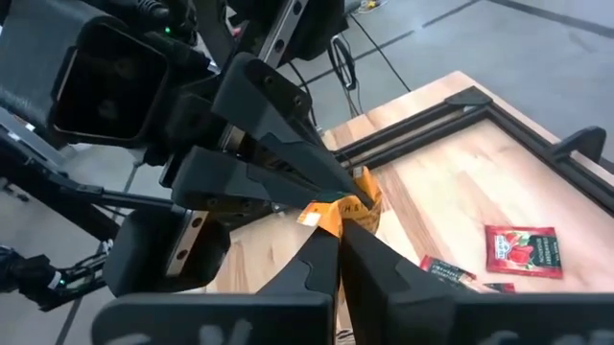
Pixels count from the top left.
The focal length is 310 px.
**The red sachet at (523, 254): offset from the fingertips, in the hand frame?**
253 mm to the right, 170 mm down and 225 mm forward.

